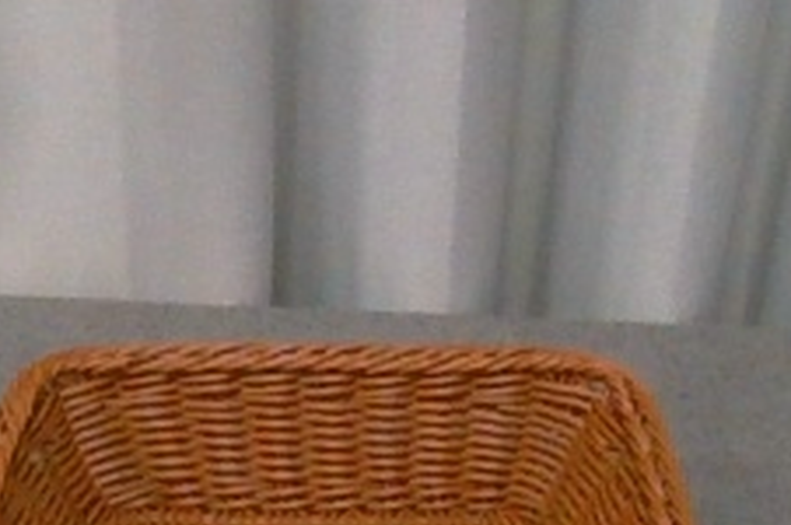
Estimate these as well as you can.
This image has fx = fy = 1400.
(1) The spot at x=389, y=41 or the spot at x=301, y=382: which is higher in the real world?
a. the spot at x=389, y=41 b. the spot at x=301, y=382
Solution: a
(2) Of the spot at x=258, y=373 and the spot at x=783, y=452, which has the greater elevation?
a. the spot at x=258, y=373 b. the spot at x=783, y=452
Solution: a
